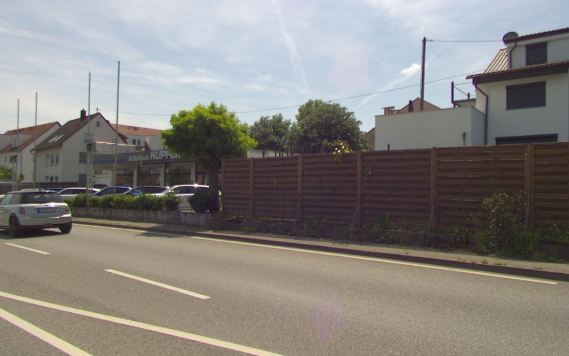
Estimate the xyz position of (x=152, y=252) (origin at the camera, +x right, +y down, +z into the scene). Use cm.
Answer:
(-299, 163, 998)

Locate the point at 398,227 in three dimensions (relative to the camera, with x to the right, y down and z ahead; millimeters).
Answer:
(2628, 1094, 10074)

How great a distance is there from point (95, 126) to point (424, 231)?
5872 cm

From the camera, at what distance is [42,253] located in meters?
10.1

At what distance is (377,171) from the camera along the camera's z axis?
10.5 m

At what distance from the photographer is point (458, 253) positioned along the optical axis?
327 inches

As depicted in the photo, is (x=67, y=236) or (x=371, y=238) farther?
(x=67, y=236)

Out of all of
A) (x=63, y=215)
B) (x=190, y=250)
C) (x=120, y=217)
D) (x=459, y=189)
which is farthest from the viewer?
(x=120, y=217)

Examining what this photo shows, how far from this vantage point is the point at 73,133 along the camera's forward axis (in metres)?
58.2

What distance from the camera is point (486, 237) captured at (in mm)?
8601

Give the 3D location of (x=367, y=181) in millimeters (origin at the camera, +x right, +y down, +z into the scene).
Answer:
(2012, 81, 10691)

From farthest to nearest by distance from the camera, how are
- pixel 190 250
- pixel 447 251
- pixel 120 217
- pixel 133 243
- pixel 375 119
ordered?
1. pixel 375 119
2. pixel 120 217
3. pixel 133 243
4. pixel 190 250
5. pixel 447 251

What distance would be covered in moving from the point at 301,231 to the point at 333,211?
3.31ft

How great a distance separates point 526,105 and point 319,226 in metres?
15.4

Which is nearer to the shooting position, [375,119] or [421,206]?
[421,206]

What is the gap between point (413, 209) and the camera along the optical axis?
32.5 ft

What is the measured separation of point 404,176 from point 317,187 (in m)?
2.44

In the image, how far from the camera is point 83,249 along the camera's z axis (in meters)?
10.7

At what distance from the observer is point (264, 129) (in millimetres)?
60218

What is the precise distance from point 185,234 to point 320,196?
434 cm

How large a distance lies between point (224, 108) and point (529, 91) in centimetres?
1497

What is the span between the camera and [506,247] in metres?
8.32

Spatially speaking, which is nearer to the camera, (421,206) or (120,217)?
(421,206)
